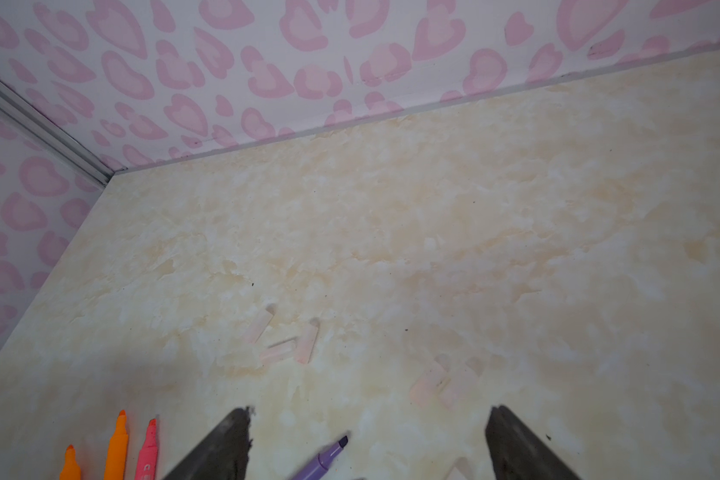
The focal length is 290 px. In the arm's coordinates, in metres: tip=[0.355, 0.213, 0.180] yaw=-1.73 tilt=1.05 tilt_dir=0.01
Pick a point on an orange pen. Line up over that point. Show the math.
Orange pen: at (118, 447)
Where the gripper would land: (426, 441)
Error right in the picture ≈ -0.314 m
Error up in the picture ≈ 0.001 m
Picture right, in the arm's axes = (cos(yaw), sin(yaw)) = (cos(-1.73), sin(-1.73)) = (-0.159, -0.987)
Picture up, in the arm's axes = (-sin(yaw), cos(yaw)) = (0.987, -0.159)
Move = error right * picture right + error up * picture up = -0.314 * (-0.159, -0.987) + 0.001 * (0.987, -0.159) = (0.051, 0.310) m
Goal = tip + move = (0.355, 0.213) + (0.051, 0.310) = (0.406, 0.523) m
Distance to move = sqrt(0.051^2 + 0.310^2) = 0.314 m
Lined up to begin with (within 0.02 m)? 0.314 >= 0.02, so no
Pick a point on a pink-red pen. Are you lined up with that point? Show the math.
Pink-red pen: at (146, 461)
Where the gripper would land: (426, 441)
Error right in the picture ≈ -0.271 m
Error up in the picture ≈ -0.011 m
Picture right, in the arm's axes = (cos(yaw), sin(yaw)) = (cos(-1.73), sin(-1.73)) = (-0.159, -0.987)
Picture up, in the arm's axes = (-sin(yaw), cos(yaw)) = (0.987, -0.159)
Move = error right * picture right + error up * picture up = -0.271 * (-0.159, -0.987) + (-0.011) * (0.987, -0.159) = (0.032, 0.269) m
Goal = tip + move = (0.355, 0.213) + (0.032, 0.269) = (0.387, 0.482) m
Distance to move = sqrt(0.032^2 + 0.269^2) = 0.271 m
Lined up (within 0.02 m)? 0.271 >= 0.02, so no
